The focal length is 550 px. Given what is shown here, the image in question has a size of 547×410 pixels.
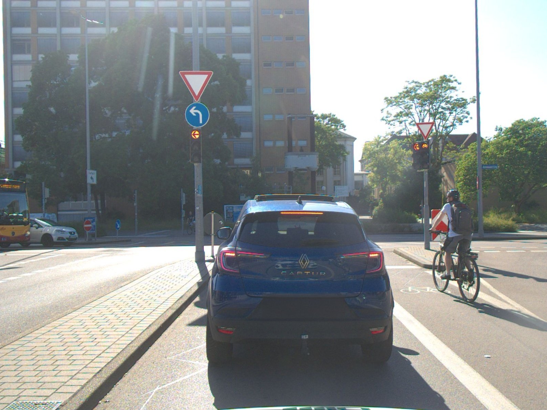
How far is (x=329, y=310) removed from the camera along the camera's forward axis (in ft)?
16.0

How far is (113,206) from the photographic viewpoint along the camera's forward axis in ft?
219

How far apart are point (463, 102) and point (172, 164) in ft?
123

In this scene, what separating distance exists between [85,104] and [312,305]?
48911 millimetres

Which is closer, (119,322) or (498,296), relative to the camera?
(119,322)

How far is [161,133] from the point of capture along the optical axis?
50.4m

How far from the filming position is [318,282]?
15.9 ft

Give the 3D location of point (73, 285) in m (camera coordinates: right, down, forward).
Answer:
(-3.95, 1.51, 11.12)

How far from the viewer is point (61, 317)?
23.0 feet

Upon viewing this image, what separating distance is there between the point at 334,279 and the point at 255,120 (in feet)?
249

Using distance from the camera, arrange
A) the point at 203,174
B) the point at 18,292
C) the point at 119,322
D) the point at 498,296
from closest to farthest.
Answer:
the point at 119,322 → the point at 498,296 → the point at 18,292 → the point at 203,174

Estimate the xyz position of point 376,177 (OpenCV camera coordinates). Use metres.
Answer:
(14.82, -3.74, 79.04)

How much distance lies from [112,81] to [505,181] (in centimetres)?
3606

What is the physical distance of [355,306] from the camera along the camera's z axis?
190 inches

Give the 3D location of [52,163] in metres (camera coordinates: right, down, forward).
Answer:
(-18.39, -3.27, 46.80)

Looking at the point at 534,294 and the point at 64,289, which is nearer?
the point at 534,294

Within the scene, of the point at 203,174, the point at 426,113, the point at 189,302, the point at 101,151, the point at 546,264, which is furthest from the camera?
the point at 426,113

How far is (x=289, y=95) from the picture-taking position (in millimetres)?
79668

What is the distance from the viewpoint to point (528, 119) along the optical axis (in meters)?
46.8

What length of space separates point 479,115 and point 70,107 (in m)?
37.5

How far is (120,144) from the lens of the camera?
50348 millimetres

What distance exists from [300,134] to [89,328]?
74.2 m
